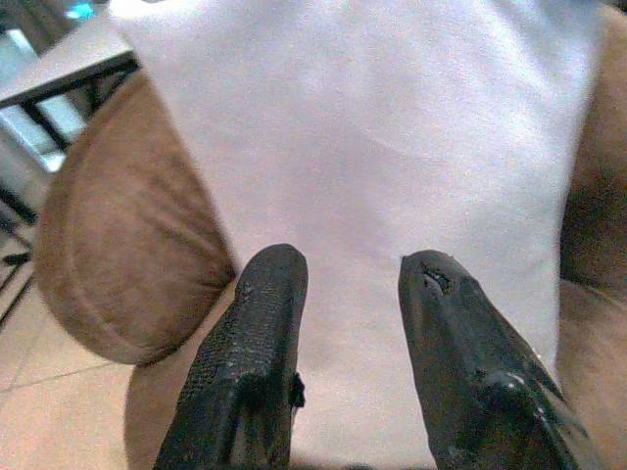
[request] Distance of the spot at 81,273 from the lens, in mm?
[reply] 531 mm from the camera.
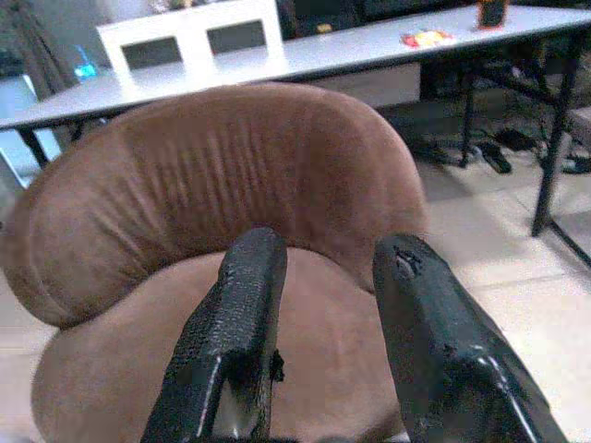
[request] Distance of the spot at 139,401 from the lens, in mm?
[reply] 591 mm from the camera.
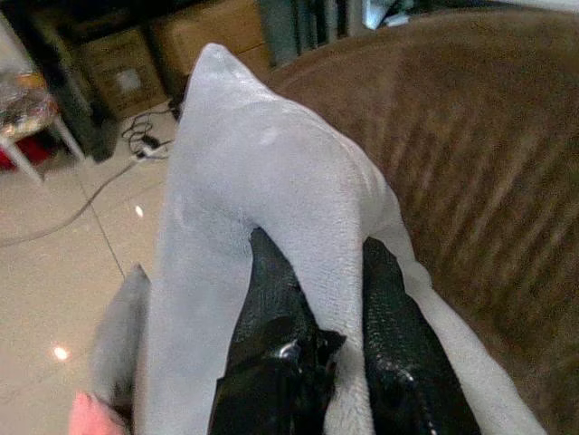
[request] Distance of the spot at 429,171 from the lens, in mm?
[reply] 506 mm from the camera.
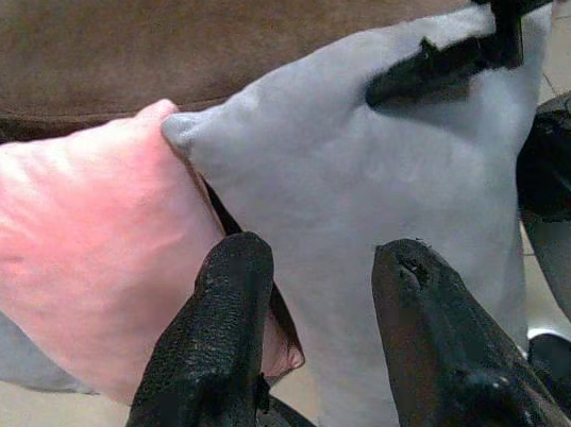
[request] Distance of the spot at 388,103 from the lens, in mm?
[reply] 274 mm from the camera.
